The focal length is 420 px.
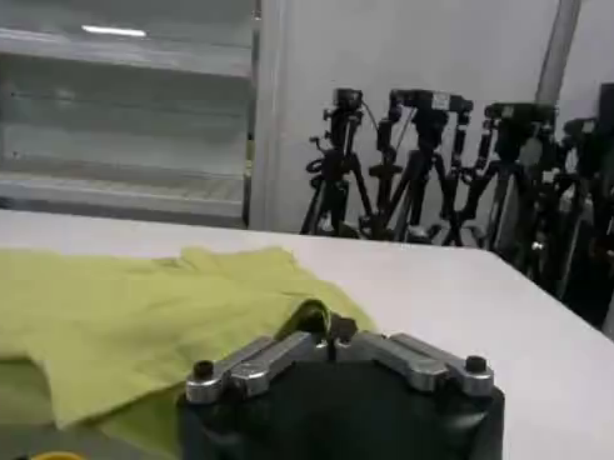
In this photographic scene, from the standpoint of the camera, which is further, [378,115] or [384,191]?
[378,115]

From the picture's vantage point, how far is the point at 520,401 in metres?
0.325

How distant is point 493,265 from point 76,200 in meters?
1.036

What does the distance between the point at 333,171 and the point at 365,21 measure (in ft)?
2.445

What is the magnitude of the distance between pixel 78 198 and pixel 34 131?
0.509m

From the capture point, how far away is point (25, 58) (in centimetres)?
136.6

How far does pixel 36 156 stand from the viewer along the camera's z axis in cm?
144.7

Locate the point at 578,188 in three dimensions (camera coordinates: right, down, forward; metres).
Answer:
(0.857, -0.132, 1.279)

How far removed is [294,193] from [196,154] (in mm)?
409

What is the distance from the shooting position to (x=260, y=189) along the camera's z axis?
1.566 m

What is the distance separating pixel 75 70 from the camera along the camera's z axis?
4.526ft

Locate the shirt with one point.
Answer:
[98, 313]

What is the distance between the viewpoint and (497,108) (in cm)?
128.6

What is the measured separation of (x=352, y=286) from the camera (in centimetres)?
51.8

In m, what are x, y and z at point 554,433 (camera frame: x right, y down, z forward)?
(0.181, 0.148, 0.292)

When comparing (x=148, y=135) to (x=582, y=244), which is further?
(x=148, y=135)

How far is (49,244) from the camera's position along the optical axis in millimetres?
565

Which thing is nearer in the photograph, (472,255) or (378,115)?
(472,255)
